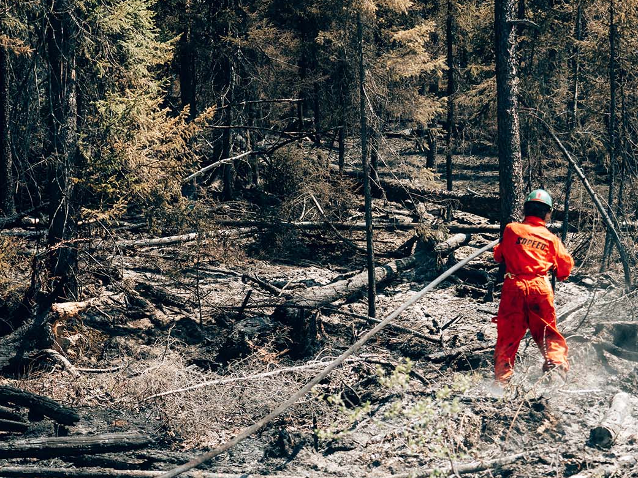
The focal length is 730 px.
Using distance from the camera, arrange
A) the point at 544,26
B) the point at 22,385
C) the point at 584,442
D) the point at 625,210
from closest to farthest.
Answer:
1. the point at 584,442
2. the point at 22,385
3. the point at 625,210
4. the point at 544,26

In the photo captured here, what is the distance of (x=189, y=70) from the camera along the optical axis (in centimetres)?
2231

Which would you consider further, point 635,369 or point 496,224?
point 496,224

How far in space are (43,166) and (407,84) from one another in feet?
31.6

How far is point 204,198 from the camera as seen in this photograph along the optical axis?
17649 millimetres

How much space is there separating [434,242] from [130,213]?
7.11 meters

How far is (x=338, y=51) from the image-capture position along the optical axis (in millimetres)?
16746

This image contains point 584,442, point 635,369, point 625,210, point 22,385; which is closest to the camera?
point 584,442

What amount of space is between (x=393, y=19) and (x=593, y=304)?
1292 cm

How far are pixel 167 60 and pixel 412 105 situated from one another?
19.4ft

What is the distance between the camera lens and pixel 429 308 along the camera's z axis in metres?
14.6

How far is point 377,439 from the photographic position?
8.64 m

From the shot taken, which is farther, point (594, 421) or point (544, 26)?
point (544, 26)

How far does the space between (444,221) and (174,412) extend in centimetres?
1009

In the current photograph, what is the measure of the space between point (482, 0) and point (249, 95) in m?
9.68

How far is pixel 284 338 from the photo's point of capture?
12074mm

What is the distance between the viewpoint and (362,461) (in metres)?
8.16

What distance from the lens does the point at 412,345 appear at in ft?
39.8

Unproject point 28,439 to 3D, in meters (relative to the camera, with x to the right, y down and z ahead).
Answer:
(-3.51, 2.44, 8.96)

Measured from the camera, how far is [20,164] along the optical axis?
1311 cm

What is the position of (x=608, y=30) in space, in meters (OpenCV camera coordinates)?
(7.15, -5.15, 17.72)

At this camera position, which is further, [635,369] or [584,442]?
[635,369]

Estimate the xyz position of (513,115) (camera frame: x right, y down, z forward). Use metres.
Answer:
(3.84, -2.44, 14.22)
